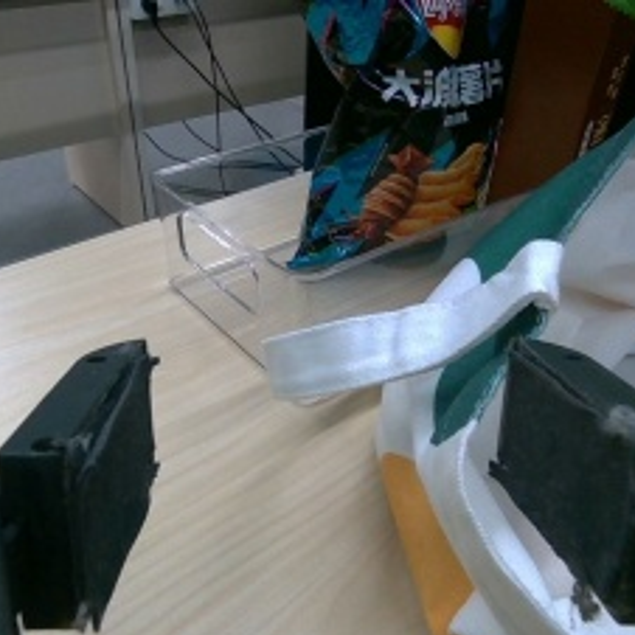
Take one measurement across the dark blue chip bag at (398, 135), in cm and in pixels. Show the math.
True size ≈ 10.8 cm
Edges: (328, 130), (496, 142)
Size in pixels = √((496 − 328)² + (142 − 130)²) = 168 px
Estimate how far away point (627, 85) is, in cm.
38.3
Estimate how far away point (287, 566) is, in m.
0.248
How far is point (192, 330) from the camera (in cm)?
37.4
